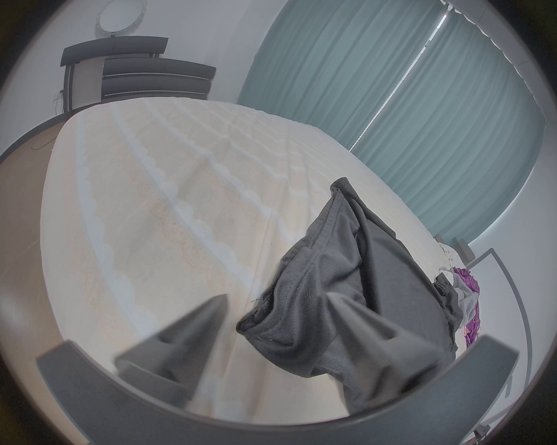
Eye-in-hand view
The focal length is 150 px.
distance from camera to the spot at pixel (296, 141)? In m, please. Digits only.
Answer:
0.443
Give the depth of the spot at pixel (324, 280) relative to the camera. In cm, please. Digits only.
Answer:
12.8
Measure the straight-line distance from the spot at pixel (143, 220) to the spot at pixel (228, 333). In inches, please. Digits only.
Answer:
4.3
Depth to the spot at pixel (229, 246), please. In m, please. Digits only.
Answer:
0.125
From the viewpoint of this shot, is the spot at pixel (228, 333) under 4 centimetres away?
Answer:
No.
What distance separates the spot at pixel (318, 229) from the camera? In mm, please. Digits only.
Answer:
186
